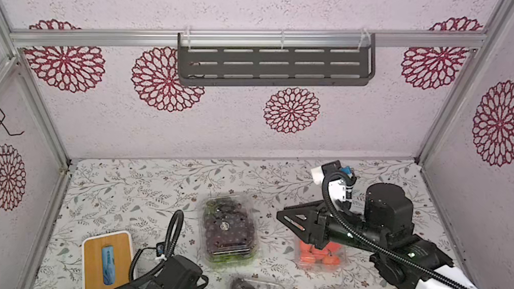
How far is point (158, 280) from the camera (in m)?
0.631
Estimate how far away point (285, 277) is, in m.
0.973
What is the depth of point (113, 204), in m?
1.127
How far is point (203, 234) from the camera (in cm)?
100.8
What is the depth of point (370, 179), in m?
1.193
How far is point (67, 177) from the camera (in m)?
1.224
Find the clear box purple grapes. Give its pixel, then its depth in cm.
(229, 225), 96.9 cm
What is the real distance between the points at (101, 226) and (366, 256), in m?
0.735
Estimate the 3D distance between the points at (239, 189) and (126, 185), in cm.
35.1
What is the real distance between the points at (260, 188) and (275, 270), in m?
0.286
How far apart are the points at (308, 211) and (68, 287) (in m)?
0.655
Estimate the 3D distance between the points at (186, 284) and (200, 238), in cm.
36.4
